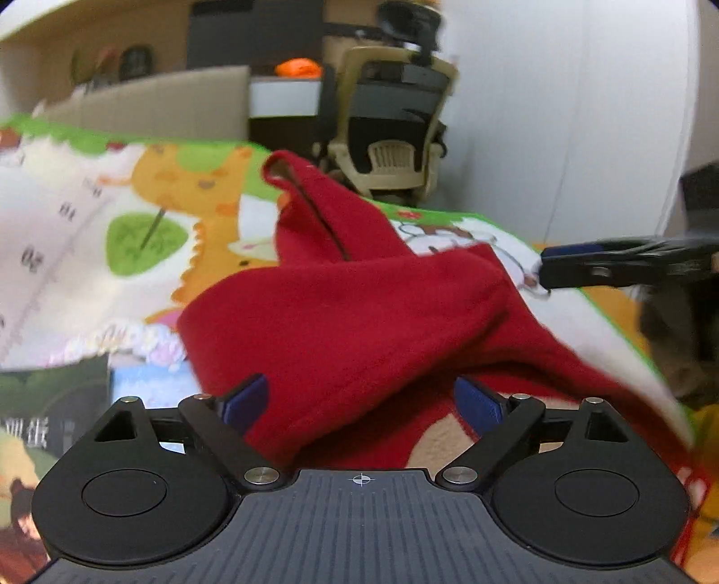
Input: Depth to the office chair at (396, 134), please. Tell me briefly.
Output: Around 111.2 centimeters.
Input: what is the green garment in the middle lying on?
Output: It's red, not green, and it's on a cartoon-print mat.
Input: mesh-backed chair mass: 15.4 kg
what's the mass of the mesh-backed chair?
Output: 15.4 kg
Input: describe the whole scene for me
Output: A rumpled red garment lies on a bright mat printed with cartoon animals, with black gripper parts along the bottom edge. Another dark gripper-like device reaches in from the right. Behind the mat are a mesh-backed office chair, a beige padded piece of furniture and a pale wall or cabinet.
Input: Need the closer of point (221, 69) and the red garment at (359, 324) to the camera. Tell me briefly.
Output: The red garment at (359, 324), I think.
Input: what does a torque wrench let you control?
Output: How tightly a fastener is turned
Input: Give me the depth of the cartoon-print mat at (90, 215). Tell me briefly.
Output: Maybe 36.6 centimeters.
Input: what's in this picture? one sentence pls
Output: A gripper's view of a crumpled red garment lying on a colourful cartoon-print mat, with a desk chair in the background.
